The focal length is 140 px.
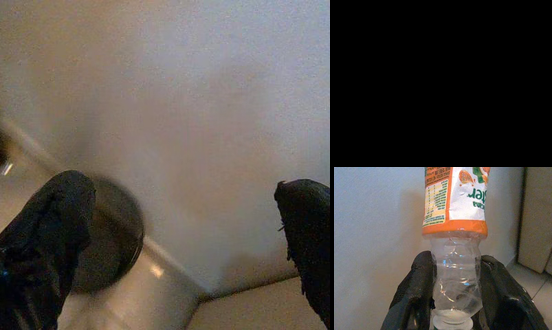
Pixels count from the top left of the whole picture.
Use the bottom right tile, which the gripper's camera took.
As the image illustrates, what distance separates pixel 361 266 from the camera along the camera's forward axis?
8.69 inches

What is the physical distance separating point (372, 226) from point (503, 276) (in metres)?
0.20

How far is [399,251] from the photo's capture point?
252 mm

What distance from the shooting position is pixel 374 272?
0.24 m

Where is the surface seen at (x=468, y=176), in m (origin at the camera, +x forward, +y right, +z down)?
(0.084, 0.015, -0.044)

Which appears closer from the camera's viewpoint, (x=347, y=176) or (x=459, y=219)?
(x=459, y=219)

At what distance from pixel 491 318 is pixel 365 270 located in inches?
8.73

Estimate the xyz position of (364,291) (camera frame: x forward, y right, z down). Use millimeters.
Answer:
(245, -143, 77)

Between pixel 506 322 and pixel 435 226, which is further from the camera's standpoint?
pixel 435 226

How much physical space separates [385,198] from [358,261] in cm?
10.7

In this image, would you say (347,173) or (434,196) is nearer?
(434,196)

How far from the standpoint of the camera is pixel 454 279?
86 mm

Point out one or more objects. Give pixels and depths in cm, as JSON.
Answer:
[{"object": "bottle", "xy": [453, 234], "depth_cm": 8.2}]

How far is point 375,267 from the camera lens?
9.32 inches

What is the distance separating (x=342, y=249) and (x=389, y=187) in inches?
4.40

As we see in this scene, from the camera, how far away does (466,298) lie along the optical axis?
0.09m

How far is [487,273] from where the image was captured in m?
0.08

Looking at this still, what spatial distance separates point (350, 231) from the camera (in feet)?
0.62
